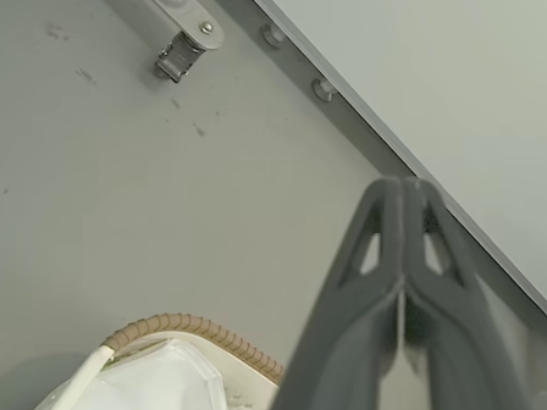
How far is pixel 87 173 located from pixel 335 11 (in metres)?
0.341

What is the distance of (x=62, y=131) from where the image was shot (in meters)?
0.595

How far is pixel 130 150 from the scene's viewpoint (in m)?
0.632

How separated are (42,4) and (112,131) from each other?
0.482 ft

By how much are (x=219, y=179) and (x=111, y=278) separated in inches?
6.74

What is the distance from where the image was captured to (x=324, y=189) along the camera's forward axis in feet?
2.604

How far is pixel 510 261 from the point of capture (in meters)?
0.880

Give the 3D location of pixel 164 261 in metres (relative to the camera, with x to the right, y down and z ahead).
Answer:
(-0.104, 0.054, 0.612)

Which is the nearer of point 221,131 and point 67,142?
point 67,142

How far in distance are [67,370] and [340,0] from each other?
48.2 centimetres

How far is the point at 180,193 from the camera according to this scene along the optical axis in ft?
2.133

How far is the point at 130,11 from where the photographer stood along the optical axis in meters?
0.689

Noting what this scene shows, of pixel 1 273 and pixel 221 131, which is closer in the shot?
pixel 1 273

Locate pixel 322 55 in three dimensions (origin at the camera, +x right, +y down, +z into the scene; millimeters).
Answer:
(64, -195, 759)

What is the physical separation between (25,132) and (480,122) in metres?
0.516

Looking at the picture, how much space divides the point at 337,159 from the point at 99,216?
35.8 centimetres

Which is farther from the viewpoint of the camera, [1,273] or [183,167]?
[183,167]

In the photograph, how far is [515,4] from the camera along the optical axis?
2.017ft

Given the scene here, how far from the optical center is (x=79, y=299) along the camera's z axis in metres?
0.550

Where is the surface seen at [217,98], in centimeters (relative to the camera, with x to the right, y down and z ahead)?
(-6.5, -13.0, 73.2)

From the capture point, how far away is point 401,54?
71.4cm

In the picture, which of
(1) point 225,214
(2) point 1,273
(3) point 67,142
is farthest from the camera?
(1) point 225,214

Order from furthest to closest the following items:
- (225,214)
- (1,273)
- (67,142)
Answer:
(225,214), (67,142), (1,273)
